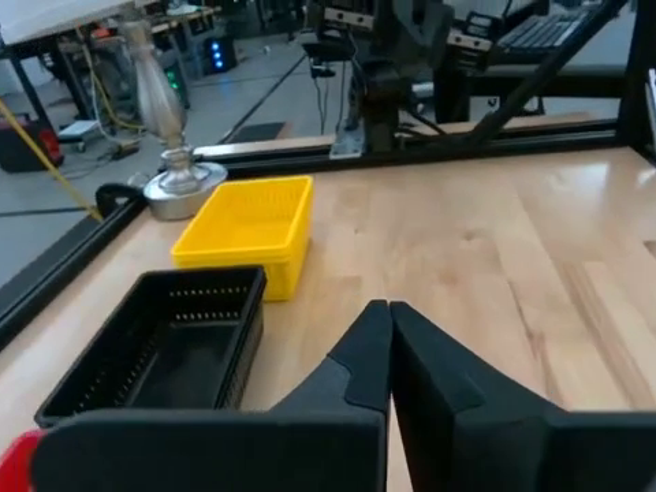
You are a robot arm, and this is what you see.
Depth-wise, which is further back, point column 637, row 94 or point column 123, row 115?
Point column 123, row 115.
Which of these two is further from the camera: point column 12, row 350, point column 540, row 465?
Point column 12, row 350.
Taking depth into account, what's the distance between point column 123, row 115 and point column 12, row 350? Answer in centimetres. No need to be exact. Write numbers in words.
Four hundred nineteen centimetres.
Quick one: depth of point column 510, row 157? Answer in centimetres. No need to be exact. Write numbers in words.
Sixty-six centimetres.
I'd like the distance from the camera to point column 390, row 472. Answer in centimetres. No need to be exact. Write numbers in words.
Twenty-eight centimetres.
